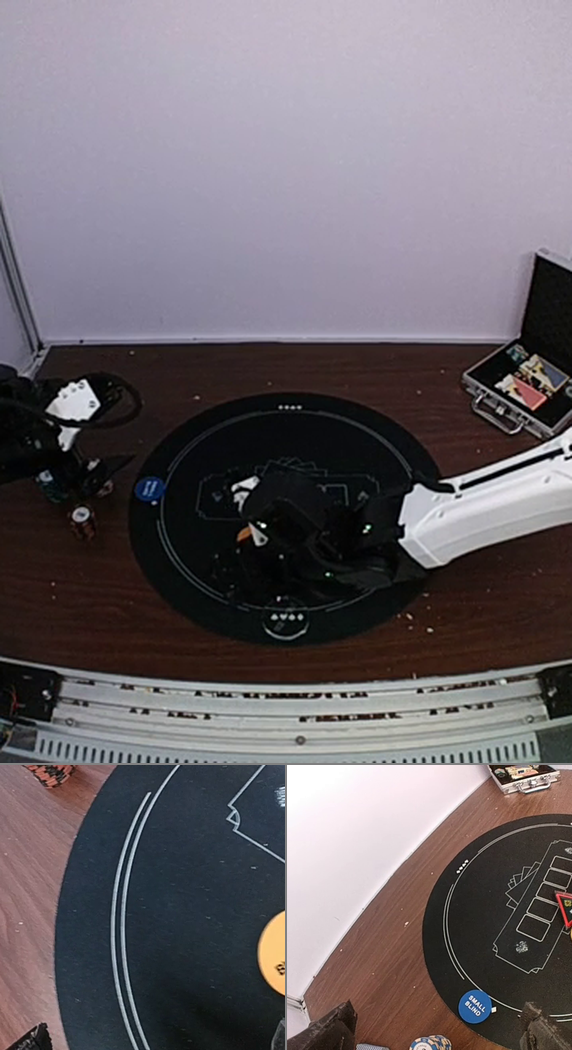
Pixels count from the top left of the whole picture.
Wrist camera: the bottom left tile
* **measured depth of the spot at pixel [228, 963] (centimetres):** 14
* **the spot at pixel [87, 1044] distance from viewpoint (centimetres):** 16
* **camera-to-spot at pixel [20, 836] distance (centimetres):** 24
